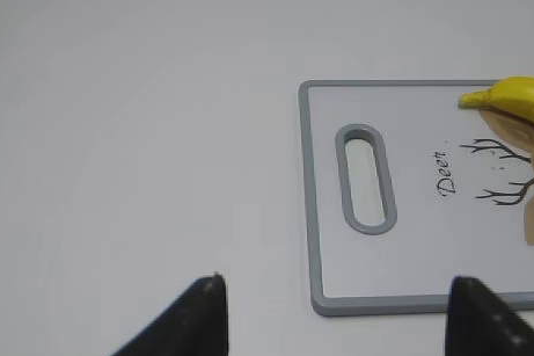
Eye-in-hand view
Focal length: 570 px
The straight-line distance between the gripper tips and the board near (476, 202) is 33.5 centimeters.
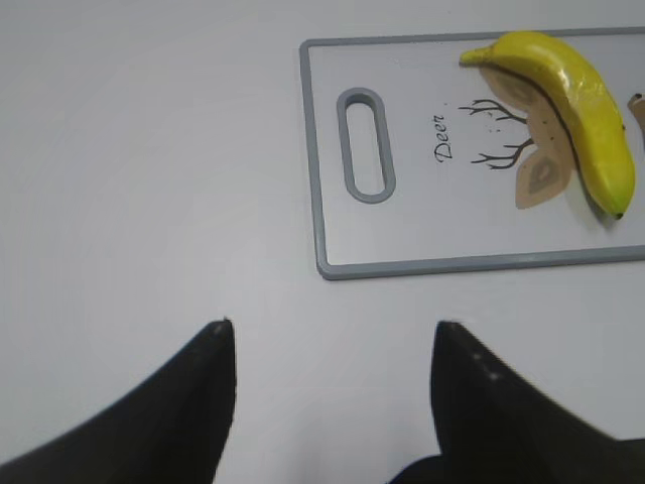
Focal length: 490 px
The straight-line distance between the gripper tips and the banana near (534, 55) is 37.9 centimeters.
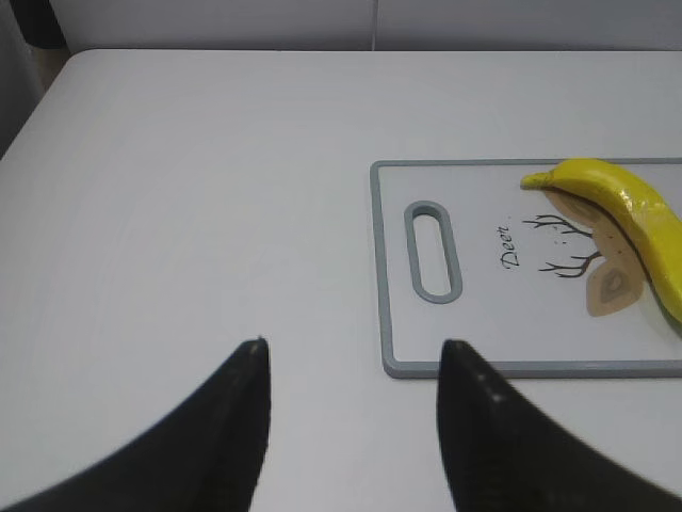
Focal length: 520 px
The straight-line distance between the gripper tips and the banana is 38.8 centimeters.
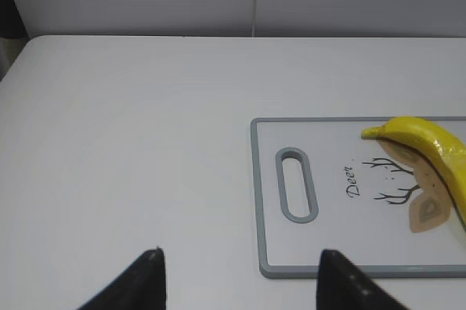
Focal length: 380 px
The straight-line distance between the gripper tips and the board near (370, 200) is 34.1 centimeters.
